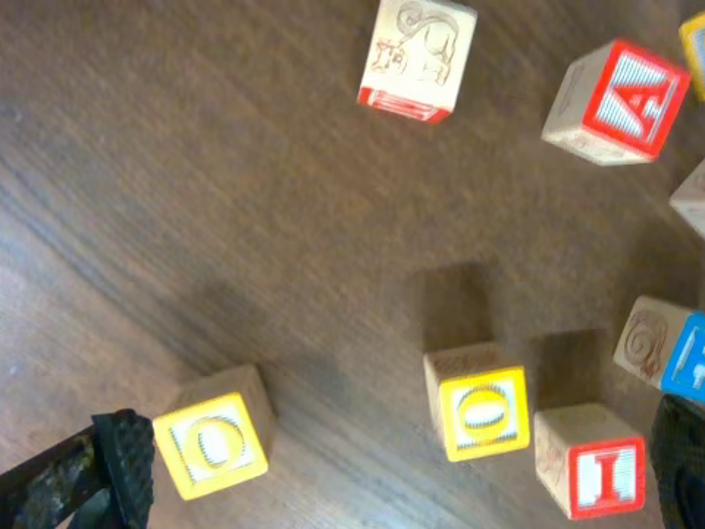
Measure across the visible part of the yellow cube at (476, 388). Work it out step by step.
True size ≈ 3.9 cm
Endpoints: (470, 347), (488, 455)
Apparent size = √((488 − 470)² + (455 − 347)²) = 109 px
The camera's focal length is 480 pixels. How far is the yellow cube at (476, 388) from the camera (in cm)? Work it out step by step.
Depth = focal length × true size ÷ apparent size = 480 × 3.9 ÷ 109 = 17.2 cm
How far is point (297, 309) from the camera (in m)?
0.188
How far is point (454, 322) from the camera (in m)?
0.195
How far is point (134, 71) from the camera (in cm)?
17.1
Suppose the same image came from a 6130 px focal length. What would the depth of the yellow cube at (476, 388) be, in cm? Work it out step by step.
Depth = focal length × true size ÷ apparent size = 6130 × 3.9 ÷ 109 = 219.3 cm
